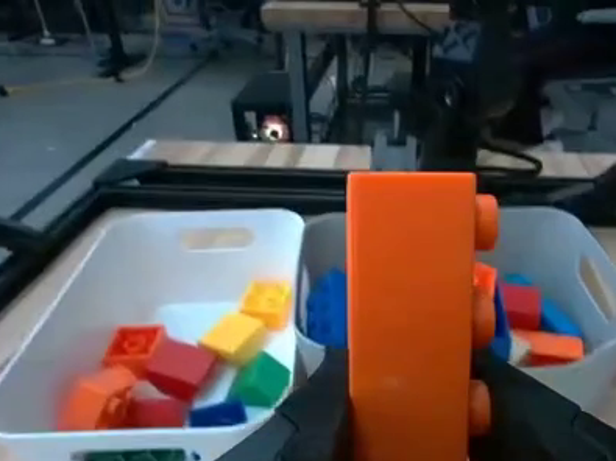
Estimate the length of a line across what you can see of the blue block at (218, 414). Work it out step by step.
True size ~ 3.1 cm
Edge pixels: (188, 419), (244, 411)
Size in the image = sqrt((244 - 188)**2 + (419 - 411)**2) = 57 px
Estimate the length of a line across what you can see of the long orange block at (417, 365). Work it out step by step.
True size ~ 1.9 cm
Edge pixels: (350, 365), (468, 365)
Size in the image = 468 - 350 = 118 px
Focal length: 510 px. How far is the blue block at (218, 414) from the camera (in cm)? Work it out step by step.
Distance = focal length * true size / size in the image = 510 * 3.1 / 57 = 27.7 cm
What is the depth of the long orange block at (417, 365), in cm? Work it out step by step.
Distance = focal length * true size / size in the image = 510 * 1.9 / 118 = 8.2 cm
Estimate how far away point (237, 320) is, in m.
0.354
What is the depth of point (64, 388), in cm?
27.6
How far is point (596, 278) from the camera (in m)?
0.360
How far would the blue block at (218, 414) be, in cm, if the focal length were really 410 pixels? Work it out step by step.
Distance = focal length * true size / size in the image = 410 * 3.1 / 57 = 22.3 cm
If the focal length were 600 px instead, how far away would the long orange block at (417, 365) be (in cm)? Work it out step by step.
Distance = focal length * true size / size in the image = 600 * 1.9 / 118 = 9.7 cm
